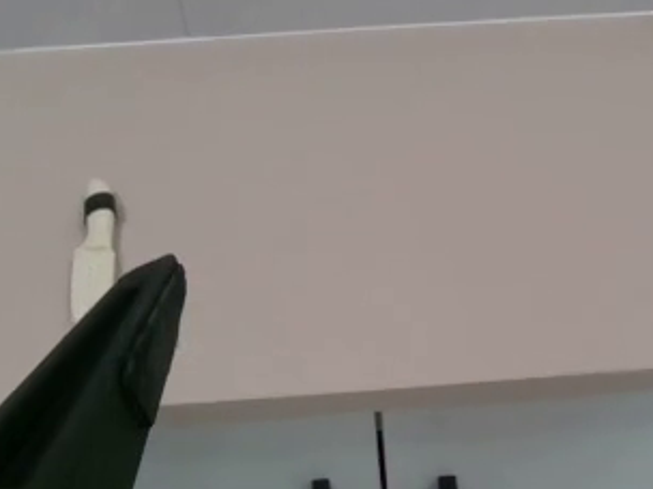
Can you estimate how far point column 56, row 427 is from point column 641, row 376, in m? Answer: 0.339
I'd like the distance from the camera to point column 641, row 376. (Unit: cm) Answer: 35.6
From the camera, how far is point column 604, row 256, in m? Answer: 0.435
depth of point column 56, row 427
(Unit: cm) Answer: 8.7
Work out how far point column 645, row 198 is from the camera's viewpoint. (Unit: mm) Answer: 480
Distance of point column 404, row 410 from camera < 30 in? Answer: yep
